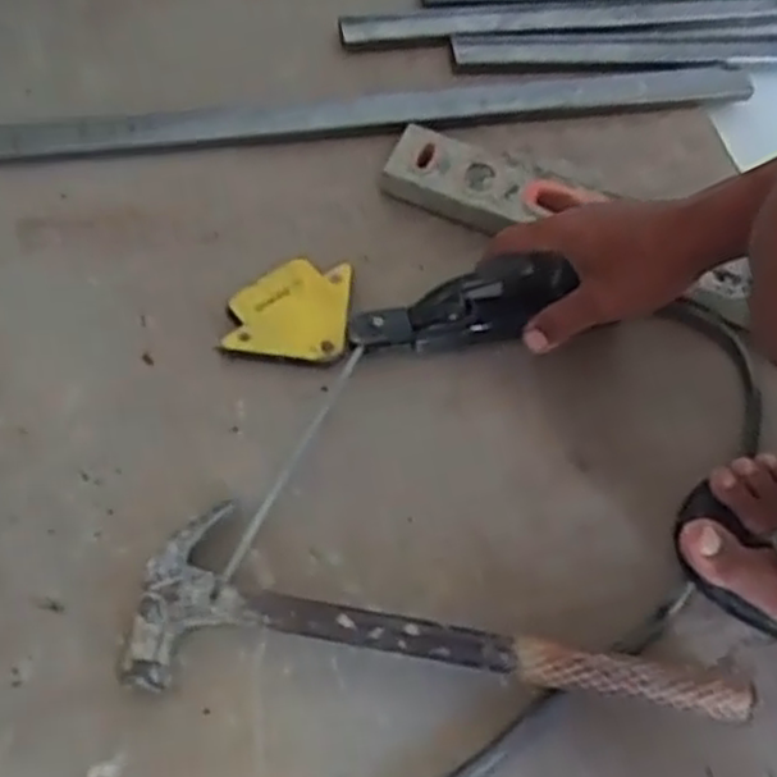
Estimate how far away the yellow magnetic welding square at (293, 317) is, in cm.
63.6
